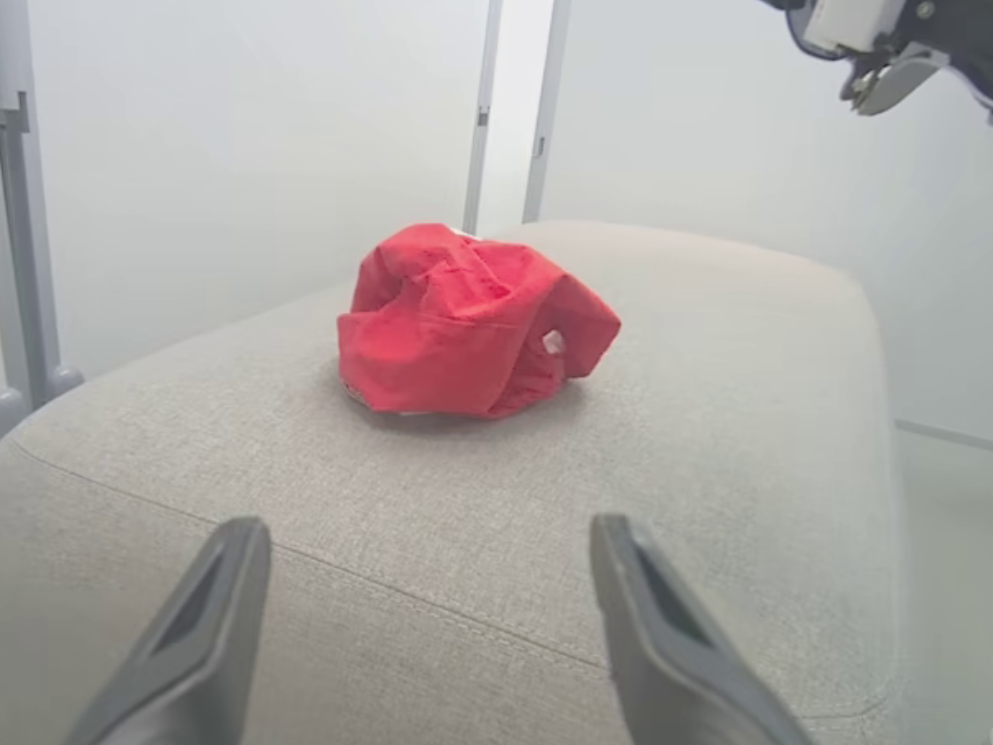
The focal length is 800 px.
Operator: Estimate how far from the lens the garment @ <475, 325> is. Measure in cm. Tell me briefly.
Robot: The garment @ <475, 325> appears at a camera distance of 42.0cm.
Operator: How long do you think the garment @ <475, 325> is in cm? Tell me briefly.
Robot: The longest side of the garment @ <475, 325> is approximately 16.0cm.
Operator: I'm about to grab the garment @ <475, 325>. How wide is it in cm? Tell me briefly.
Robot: A gripper closing on the garment @ <475, 325> needs an opening of about 9.9cm.
